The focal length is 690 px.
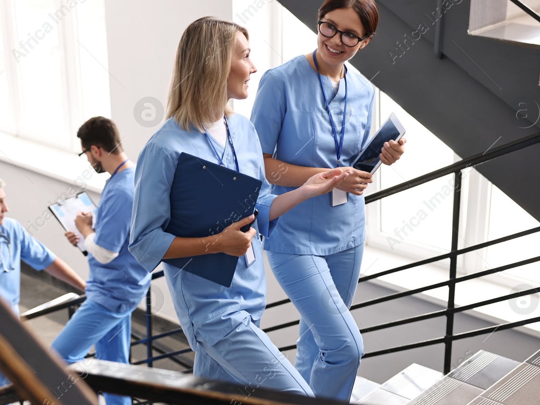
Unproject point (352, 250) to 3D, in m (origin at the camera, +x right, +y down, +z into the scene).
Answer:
(0.28, 0.16, 2.33)

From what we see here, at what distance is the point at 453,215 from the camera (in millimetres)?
2921

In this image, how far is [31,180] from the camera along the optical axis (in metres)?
6.43

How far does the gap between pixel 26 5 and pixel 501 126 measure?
17.4 ft

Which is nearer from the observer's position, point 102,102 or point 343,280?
point 343,280

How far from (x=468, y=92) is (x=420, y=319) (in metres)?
0.91

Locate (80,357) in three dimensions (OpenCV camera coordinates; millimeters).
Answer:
(-992, 813, 3565)

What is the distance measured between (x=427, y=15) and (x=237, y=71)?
92 centimetres

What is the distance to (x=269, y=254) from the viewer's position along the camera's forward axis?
2268 mm

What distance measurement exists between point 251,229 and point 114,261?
1.65 m

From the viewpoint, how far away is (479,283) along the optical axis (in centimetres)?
440

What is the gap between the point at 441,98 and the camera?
2.58 metres

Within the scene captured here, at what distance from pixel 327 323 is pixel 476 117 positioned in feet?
3.24

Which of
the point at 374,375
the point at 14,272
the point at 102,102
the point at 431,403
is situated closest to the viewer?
the point at 431,403

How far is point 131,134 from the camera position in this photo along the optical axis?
17.9 ft

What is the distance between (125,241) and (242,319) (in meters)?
1.65

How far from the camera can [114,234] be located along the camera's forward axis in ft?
10.9

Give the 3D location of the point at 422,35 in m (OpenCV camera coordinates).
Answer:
(0.56, -0.61, 2.54)

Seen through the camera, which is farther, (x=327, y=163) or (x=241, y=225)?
(x=327, y=163)

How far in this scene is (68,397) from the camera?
1.97ft

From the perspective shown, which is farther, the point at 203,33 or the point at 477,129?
the point at 477,129

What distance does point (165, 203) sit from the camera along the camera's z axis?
186cm

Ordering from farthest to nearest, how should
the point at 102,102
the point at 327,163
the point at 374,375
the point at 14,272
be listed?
the point at 102,102 > the point at 374,375 > the point at 14,272 > the point at 327,163
